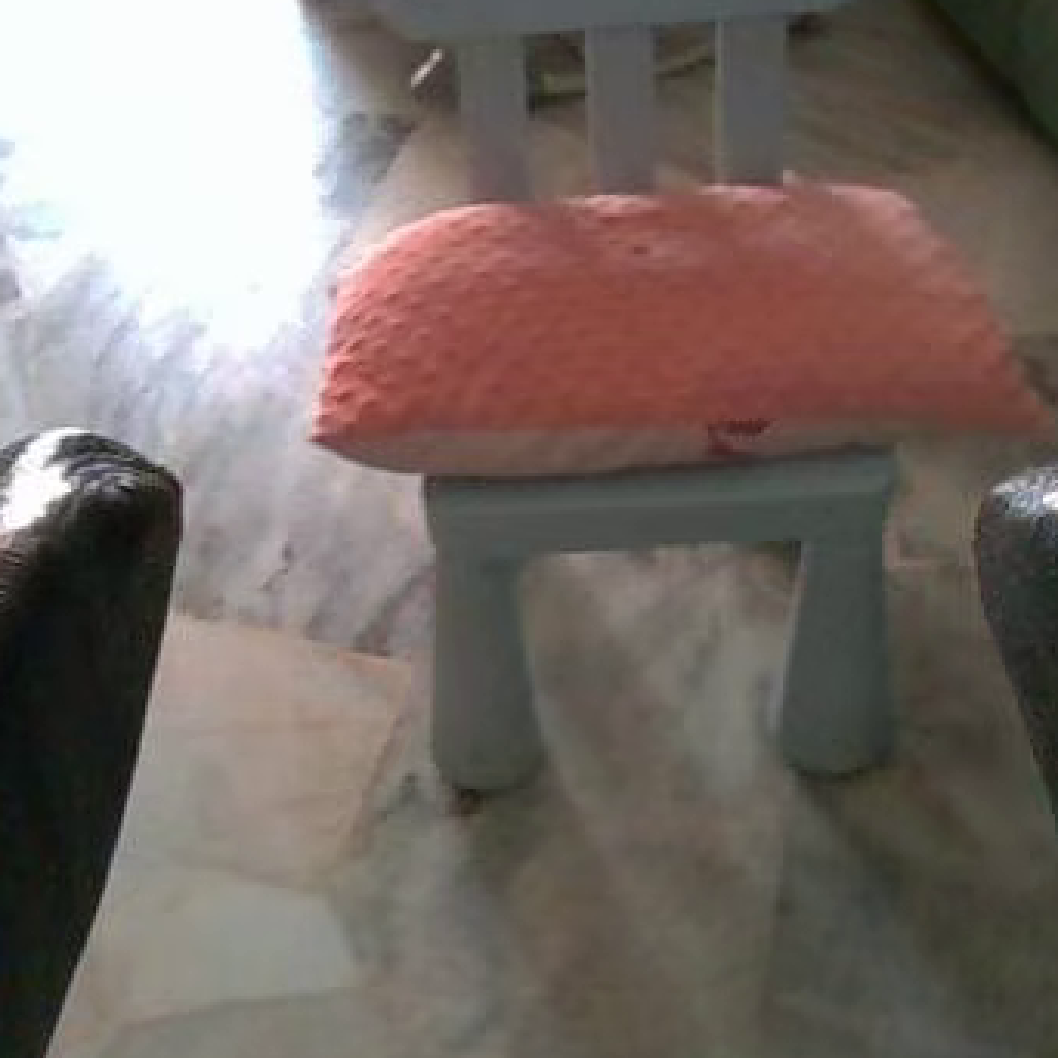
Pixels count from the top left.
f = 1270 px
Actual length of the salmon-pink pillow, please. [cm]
40.5 cm.
